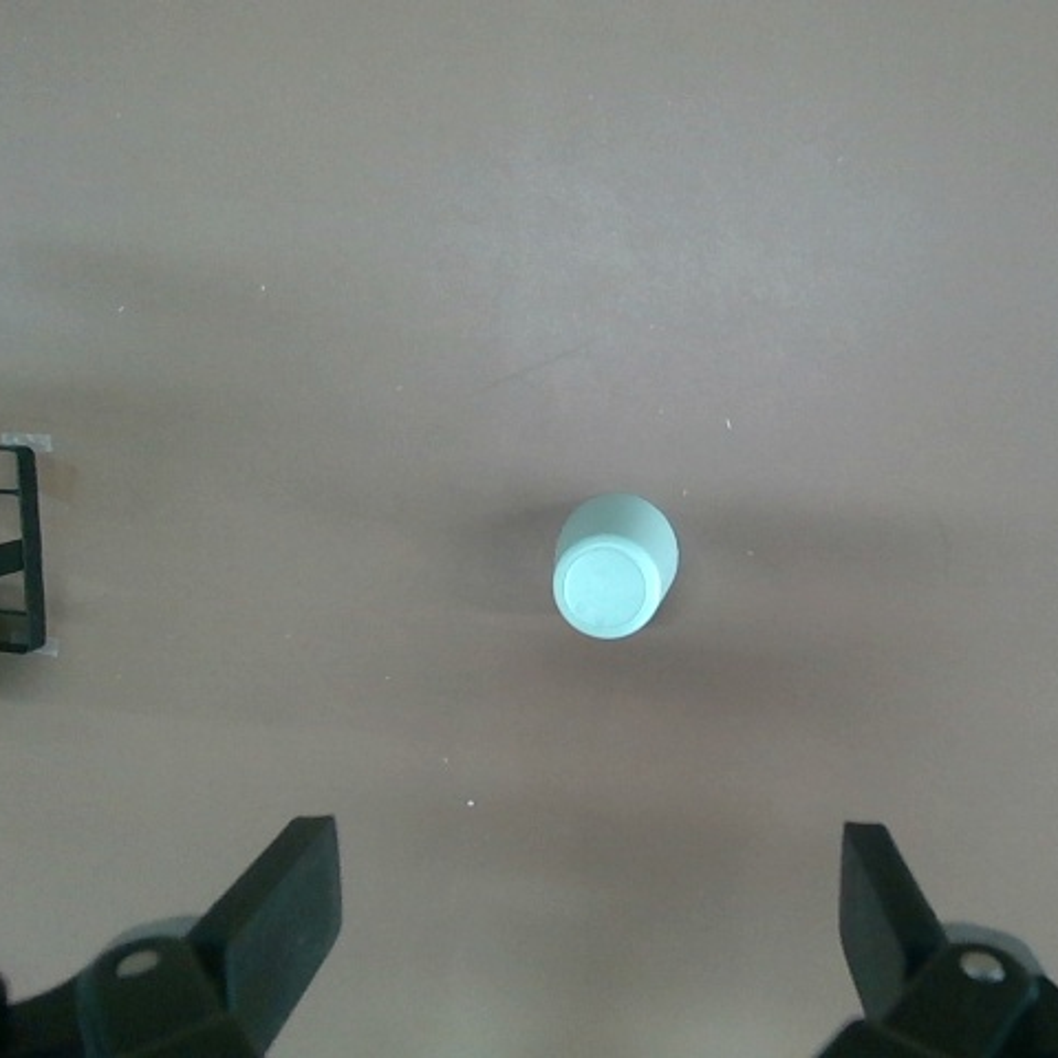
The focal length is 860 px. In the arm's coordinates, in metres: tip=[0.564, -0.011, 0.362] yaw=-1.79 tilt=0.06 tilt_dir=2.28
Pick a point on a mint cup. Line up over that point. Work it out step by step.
Mint cup: pixel (613, 569)
Going straight down, the gripper lands at: (647, 561)
Gap right in the picture ≈ -0.018 m
Gap up in the picture ≈ -0.004 m
Picture right, in the arm's axes = (cos(yaw), sin(yaw)) = (cos(-1.79), sin(-1.79)) = (-0.217, -0.976)
Picture up, in the arm's axes = (-sin(yaw), cos(yaw)) = (0.976, -0.217)
Move = gap right · picture right + gap up · picture up = -0.018 · (-0.217, -0.976) + (-0.004) · (0.976, -0.217) = (0.000, 0.018) m
New position = tip + move = (0.564, -0.011) + (0.000, 0.018) = (0.564, 0.007) m
Length of the move = √(0.000² + 0.018²) = 0.018 m
Already lined up (within 0.02 m)? 0.018 < 0.02, so yes
